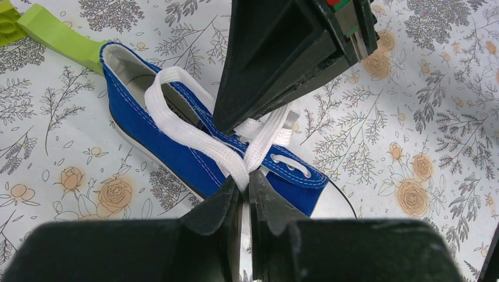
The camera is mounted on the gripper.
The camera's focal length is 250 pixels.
**Question:** If you cut out the shoe and the green block at (46, 29) and pasted them in a row keeping their left-to-right order, which would be leftmost, the green block at (46, 29) or the shoe?
**Answer:** the green block

**Question:** If someone named the wrong side of the shoe for the toy from the camera's view, which side would a correction say: left or right?
**Answer:** left

**Question:** If the items were listed from top to bottom as they appear in the image, would the green block at (46, 29) come before the shoe?
**Answer:** yes

**Question:** Going by the picture, should the toy be shifted right or left to make it less off-centre?
**Answer:** right

**Question:** Imagine wiping the image blank with a sideways stroke beginning at the right border. Does the green block at (46, 29) vanish ahead of the centre point?
**Answer:** no

